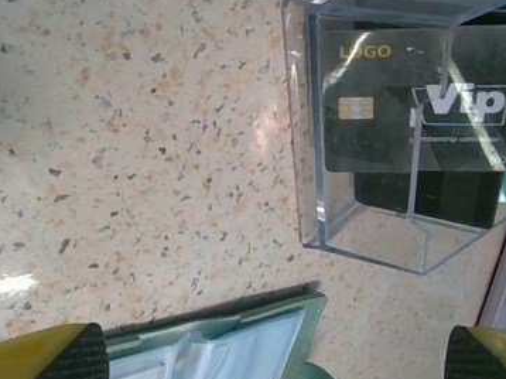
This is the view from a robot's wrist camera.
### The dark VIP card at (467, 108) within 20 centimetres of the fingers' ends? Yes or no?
yes

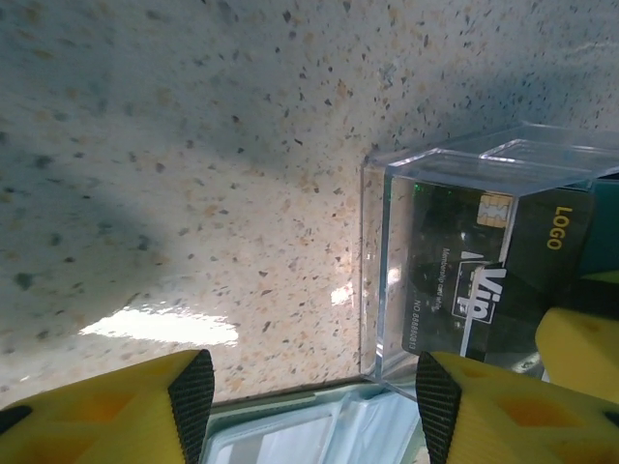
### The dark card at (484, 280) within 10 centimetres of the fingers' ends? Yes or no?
yes

